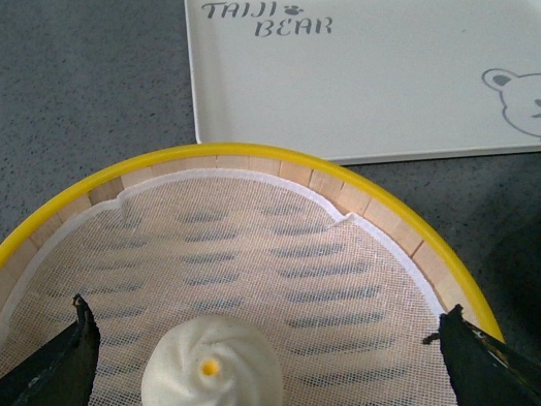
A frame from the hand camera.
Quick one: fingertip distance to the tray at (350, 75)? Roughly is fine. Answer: 33 cm
